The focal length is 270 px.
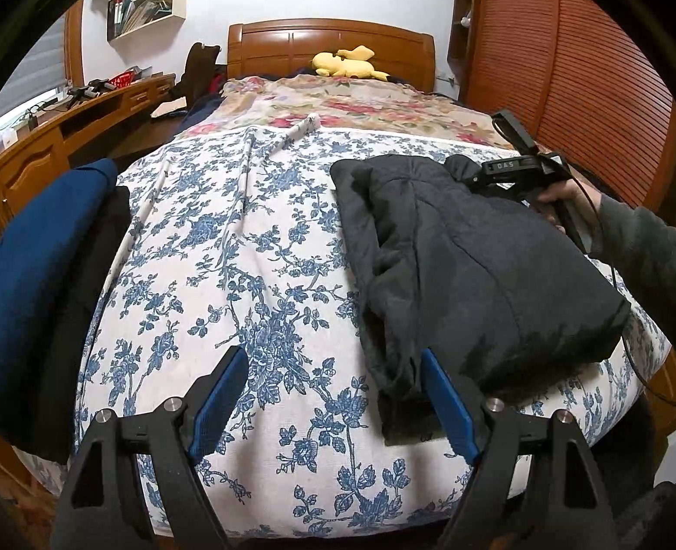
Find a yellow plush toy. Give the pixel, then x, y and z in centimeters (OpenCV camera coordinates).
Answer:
(347,64), at (6.0, -121.3, 119.1)

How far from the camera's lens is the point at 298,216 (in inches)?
11.86

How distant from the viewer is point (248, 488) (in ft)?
0.327

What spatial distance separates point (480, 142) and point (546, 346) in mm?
776

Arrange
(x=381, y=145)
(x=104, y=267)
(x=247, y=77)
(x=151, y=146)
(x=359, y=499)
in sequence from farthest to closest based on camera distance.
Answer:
(x=247, y=77) > (x=151, y=146) > (x=381, y=145) > (x=104, y=267) > (x=359, y=499)

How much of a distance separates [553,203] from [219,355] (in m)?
0.402

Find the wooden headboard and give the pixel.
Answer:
(332,43)

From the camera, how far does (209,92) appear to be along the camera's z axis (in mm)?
993

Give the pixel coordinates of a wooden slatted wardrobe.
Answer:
(570, 77)

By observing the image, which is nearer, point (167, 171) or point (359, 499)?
point (359, 499)

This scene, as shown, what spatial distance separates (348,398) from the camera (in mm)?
140

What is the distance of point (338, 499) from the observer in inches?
3.98

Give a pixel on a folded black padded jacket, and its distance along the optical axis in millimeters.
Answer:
(479, 269), 139 millimeters

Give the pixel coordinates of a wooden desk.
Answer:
(80,117)

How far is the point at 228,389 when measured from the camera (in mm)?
87

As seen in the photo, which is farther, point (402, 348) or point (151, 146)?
point (151, 146)

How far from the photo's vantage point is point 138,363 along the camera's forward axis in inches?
5.74

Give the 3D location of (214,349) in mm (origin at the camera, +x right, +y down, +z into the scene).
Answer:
(-84, 50, 163)

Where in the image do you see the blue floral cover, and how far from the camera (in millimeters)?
[236,269], 204 millimeters

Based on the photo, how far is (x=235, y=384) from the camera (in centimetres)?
9.5

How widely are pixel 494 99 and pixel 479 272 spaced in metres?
1.546

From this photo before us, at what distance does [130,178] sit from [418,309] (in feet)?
1.882

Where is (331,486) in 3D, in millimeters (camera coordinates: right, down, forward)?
(-3, 107, 105)
